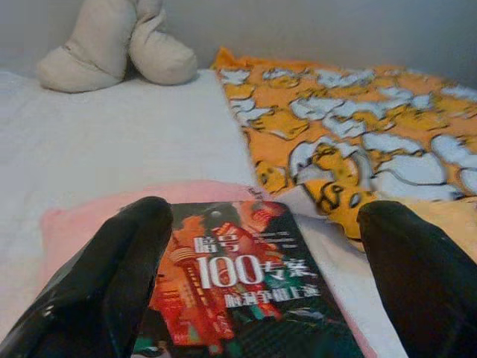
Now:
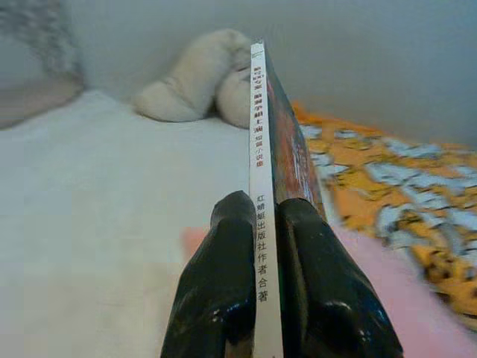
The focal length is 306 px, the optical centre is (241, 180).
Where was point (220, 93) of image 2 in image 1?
[132, 51]
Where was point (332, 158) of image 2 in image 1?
[254, 102]
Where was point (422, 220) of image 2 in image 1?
[336, 151]
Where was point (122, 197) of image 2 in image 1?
[13, 185]
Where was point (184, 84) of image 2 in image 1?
[88, 47]
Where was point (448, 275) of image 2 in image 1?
[336, 205]
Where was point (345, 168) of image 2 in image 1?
[266, 110]
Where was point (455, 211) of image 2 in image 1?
[372, 136]
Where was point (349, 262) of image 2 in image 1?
on the gripper
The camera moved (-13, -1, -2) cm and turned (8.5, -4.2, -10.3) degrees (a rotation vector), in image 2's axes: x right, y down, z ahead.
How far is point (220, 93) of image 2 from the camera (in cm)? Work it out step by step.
In image 1: (132, 51)
Lens distortion: small
Corrected for the turn = (132, 51) rotated by (-8.5, 4.2, 10.3) degrees = (180, 90)
Disparity in x = 180 - 220 = -40 px
Pixels from centre = 180 - 241 = -61 px
Depth = (focal length * move right - pixels from centre * move ahead) / disparity = (306 * (-13) - (-61) * (-2)) / (-40) = (-3978 - 122) / (-40) = -4100 / (-40) = 102.5 cm
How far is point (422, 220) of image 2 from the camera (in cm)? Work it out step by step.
In image 1: (336, 151)
Lens distortion: small
Corrected for the turn = (336, 151) rotated by (-8.5, 4.2, 10.3) degrees = (361, 216)
Disparity in x = 361 - 422 = -61 px
Pixels from centre = 361 - 241 = 120 px
Depth = (focal length * move right - pixels from centre * move ahead) / disparity = (306 * (-13) - 120 * (-2)) / (-61) = (-3978 - (-240)) / (-61) = -3738 / (-61) = 61.3 cm
